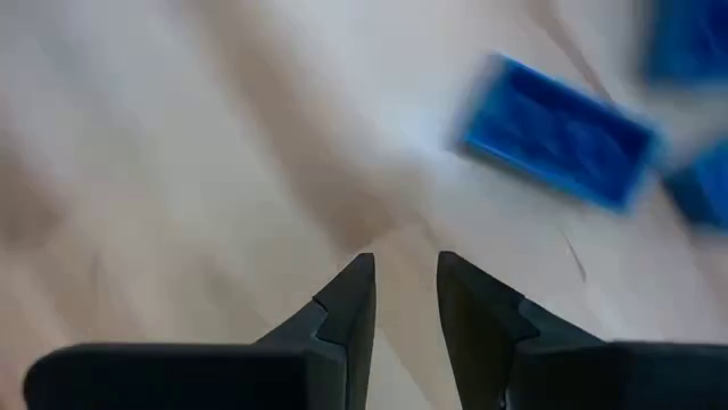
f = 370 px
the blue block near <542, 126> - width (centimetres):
3.4
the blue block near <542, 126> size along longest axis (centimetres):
6.7
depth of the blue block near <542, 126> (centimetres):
13.7
